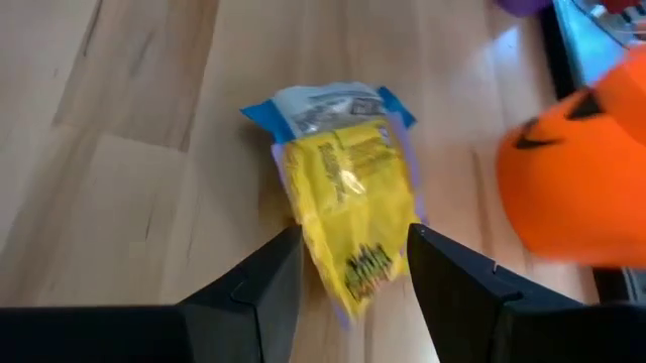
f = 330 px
(1) Depth estimate for the blue-and-white bar near (328, 101), please. Reply in plain English.
Solution: Approximately 14.6 cm.
(2) camera to the yellow packet near (352, 206) distance pls
Reply in plain English.
Solution: I'd estimate 13.7 cm.
(3) From the camera's point of view, how much farther is the point at (363, 50) than the point at (126, 173)? Reply in plain English.
Solution: My estimate is 8.2 cm.
(4) Along the viewing direction, how far away is the point at (93, 304)? Reply in plain English.
Solution: I'd estimate 10.3 cm.
(5) Judging from the image, how far is the blue-and-white bar near (328, 101) from the yellow packet near (352, 206)? Reply in plain English.
Solution: About 4.8 cm apart.
(6) Tell me if the point at (227, 210) is nearer to the camera than 8 cm. Reply YES or NO.
Solution: NO.
(7) Which sits further from the lens, the point at (51, 227) or the point at (261, 259)? Reply in plain English.
Solution: The point at (51, 227) is further away.
(8) depth from camera for the point at (450, 154)
Reply in plain English.
Solution: The point at (450, 154) sits about 21.5 cm away.
